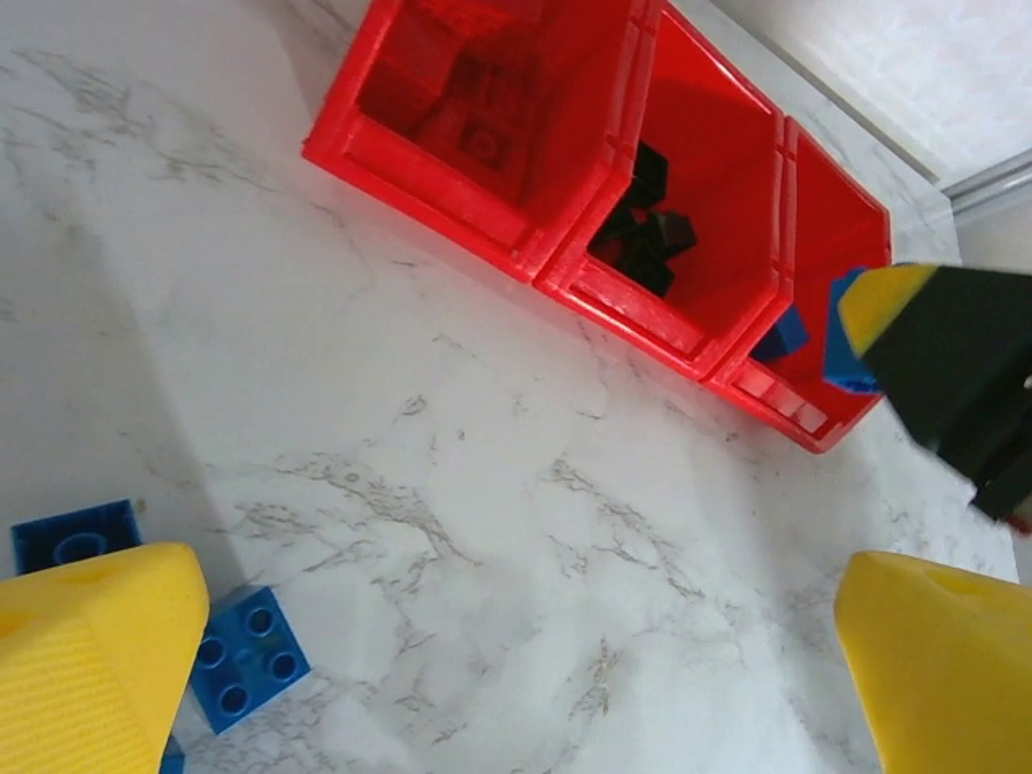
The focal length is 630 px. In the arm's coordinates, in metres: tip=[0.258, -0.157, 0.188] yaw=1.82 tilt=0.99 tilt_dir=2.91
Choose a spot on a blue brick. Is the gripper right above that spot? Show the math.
Blue brick: pixel (52, 540)
Going straight down, the gripper lands at: (247, 584)
Error right in the picture ≈ -0.062 m
Error up in the picture ≈ 0.012 m
Picture right, in the arm's axes = (cos(yaw), sin(yaw)) = (cos(1.82), sin(1.82)) = (-0.247, 0.969)
Picture up, in the arm's axes = (-sin(yaw), cos(yaw)) = (-0.969, -0.247)
Move = error right × picture right + error up × picture up = -0.062 × (-0.247, 0.969) + 0.012 × (-0.969, -0.247) = (0.004, -0.063) m
Target = tip + move = (0.258, -0.157) + (0.004, -0.063) = (0.262, -0.220) m
Length of the move = √(0.004² + (-0.063)²) = 0.063 m
Lined up (within 0.02 m)? 0.063 ≥ 0.02, so no
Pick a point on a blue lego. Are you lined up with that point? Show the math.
Blue lego: pixel (249, 661)
Going straight down, the gripper lands at: (247, 584)
Error right in the picture ≈ -0.005 m
Error up in the picture ≈ -0.024 m
Picture right, in the arm's axes = (cos(yaw), sin(yaw)) = (cos(1.82), sin(1.82)) = (-0.247, 0.969)
Picture up, in the arm's axes = (-sin(yaw), cos(yaw)) = (-0.969, -0.247)
Move = error right × picture right + error up × picture up = -0.005 × (-0.247, 0.969) + (-0.024) × (-0.969, -0.247) = (0.024, 0.001) m
Target = tip + move = (0.258, -0.157) + (0.024, 0.001) = (0.282, -0.156) m
Length of the move = √(0.024² + 0.001²) = 0.024 m
Lined up (within 0.02 m)? 0.024 ≥ 0.02, so no
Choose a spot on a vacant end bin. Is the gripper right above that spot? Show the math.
Vacant end bin: pixel (840, 234)
Going straight down, the gripper lands at: (247, 584)
Error right in the picture ≈ 0.357 m
Error up in the picture ≈ 0.244 m
Picture right, in the arm's axes = (cos(yaw), sin(yaw)) = (cos(1.82), sin(1.82)) = (-0.247, 0.969)
Picture up, in the arm's axes = (-sin(yaw), cos(yaw)) = (-0.969, -0.247)
Move = error right × picture right + error up × picture up = 0.357 × (-0.247, 0.969) + 0.244 × (-0.969, -0.247) = (-0.325, 0.286) m
Target = tip + move = (0.258, -0.157) + (-0.325, 0.286) = (-0.067, 0.129) m
Length of the move = √((-0.325)² + 0.286²) = 0.433 m
Lined up (within 0.02 m)? 0.433 ≥ 0.02, so no
